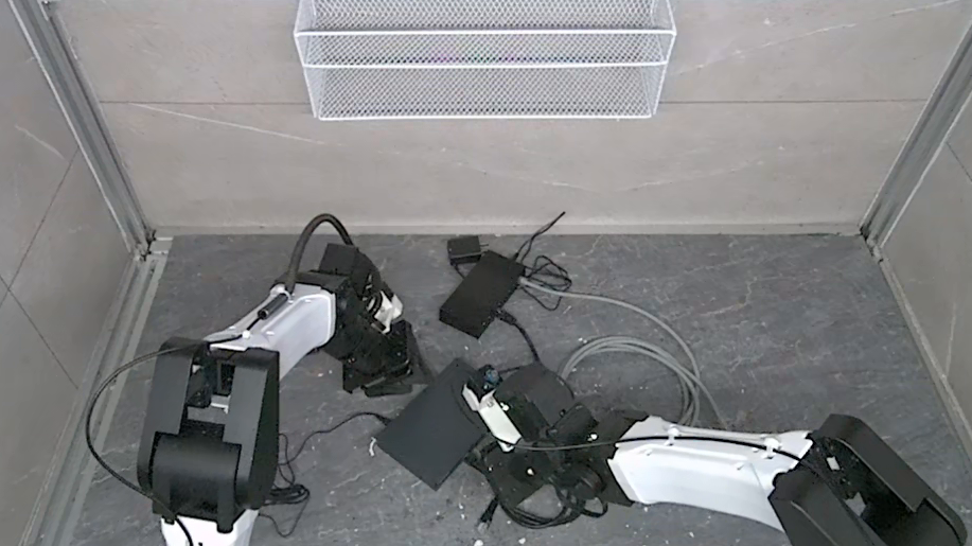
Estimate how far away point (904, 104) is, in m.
1.101
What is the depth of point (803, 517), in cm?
49.6
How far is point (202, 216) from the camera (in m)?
1.243
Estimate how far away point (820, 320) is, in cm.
113.0
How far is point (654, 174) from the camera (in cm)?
119.4
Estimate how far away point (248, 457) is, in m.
0.588
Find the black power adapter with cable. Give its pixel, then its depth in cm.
(463, 250), 120.0 cm
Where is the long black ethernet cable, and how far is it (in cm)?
(500, 312), 112.3 cm
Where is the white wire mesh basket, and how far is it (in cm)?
(358, 62), 95.9 cm
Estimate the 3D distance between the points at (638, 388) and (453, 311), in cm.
28.1
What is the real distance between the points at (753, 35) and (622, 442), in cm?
62.6
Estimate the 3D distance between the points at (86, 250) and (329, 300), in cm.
56.9
